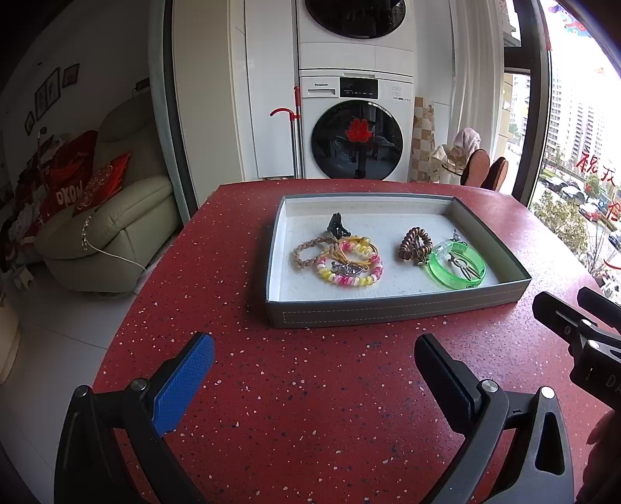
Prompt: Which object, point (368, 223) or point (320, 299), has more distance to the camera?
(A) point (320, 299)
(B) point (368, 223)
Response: (B)

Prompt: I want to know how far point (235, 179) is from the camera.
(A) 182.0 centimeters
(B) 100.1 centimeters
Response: (B)

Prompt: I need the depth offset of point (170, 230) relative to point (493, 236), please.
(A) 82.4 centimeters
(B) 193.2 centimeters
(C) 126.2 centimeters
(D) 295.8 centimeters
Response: (A)

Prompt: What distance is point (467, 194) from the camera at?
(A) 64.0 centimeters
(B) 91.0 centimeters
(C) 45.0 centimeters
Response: (C)

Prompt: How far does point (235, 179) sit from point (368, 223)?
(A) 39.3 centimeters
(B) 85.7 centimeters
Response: (B)

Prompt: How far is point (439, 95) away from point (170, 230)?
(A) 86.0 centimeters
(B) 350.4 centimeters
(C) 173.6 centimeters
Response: (C)

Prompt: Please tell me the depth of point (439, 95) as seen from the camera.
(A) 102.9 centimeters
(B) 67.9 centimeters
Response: (A)

